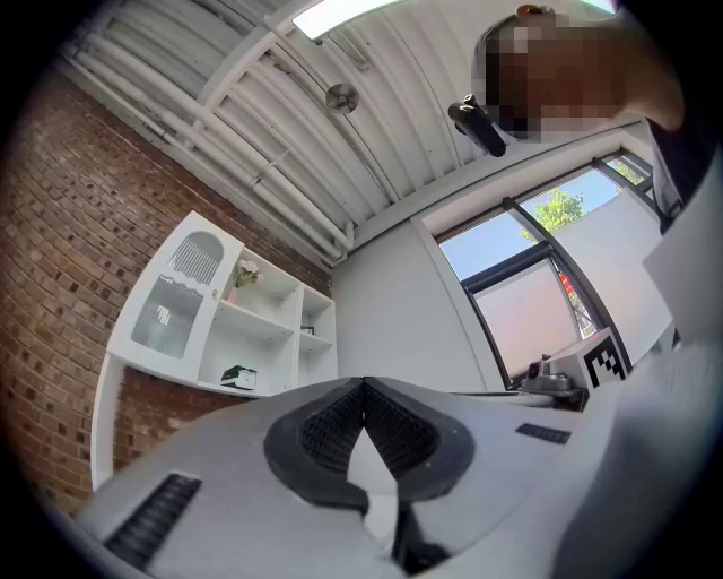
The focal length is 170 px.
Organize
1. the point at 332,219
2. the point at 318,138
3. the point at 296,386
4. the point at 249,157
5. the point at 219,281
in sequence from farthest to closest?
the point at 332,219
the point at 318,138
the point at 249,157
the point at 296,386
the point at 219,281

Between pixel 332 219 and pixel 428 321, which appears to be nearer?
pixel 428 321

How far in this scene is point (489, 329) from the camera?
1124mm

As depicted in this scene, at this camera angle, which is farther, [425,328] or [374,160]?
[374,160]

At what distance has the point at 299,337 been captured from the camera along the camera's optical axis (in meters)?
0.943

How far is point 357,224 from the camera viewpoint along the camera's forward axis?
6.502 feet

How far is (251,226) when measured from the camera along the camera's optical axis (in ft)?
4.232

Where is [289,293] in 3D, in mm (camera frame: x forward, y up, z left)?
(1093, -24, 488)

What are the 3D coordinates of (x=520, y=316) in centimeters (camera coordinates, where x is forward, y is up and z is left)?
(108.0, -21.1, -127.5)

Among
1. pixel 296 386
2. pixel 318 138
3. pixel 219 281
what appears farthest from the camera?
pixel 318 138

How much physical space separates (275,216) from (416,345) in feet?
5.144

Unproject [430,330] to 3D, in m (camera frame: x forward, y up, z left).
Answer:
(1.112, -0.282, -0.473)

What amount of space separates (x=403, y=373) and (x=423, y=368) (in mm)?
137

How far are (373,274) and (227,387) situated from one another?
4.686 feet

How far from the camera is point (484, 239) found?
153.4 centimetres

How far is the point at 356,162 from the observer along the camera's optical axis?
141.6 centimetres

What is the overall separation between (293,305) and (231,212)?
101.6cm

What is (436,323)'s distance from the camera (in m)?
1.112

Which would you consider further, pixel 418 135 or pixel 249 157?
pixel 418 135

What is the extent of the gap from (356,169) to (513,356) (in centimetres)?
212.4

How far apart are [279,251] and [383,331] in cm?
117.9

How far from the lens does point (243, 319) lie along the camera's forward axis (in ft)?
2.362

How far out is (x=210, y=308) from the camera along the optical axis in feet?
1.760
